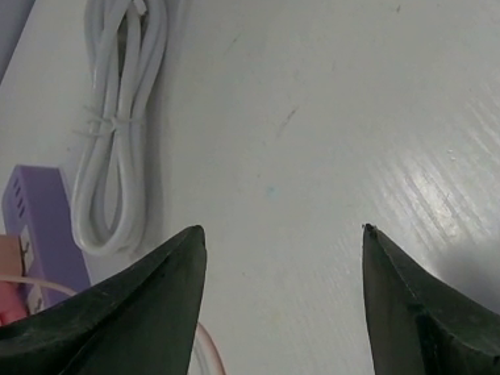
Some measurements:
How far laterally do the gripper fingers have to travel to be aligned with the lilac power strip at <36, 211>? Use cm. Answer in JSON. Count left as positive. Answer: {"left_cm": 19.1}
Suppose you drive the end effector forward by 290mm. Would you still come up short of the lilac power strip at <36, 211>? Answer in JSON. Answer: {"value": false}
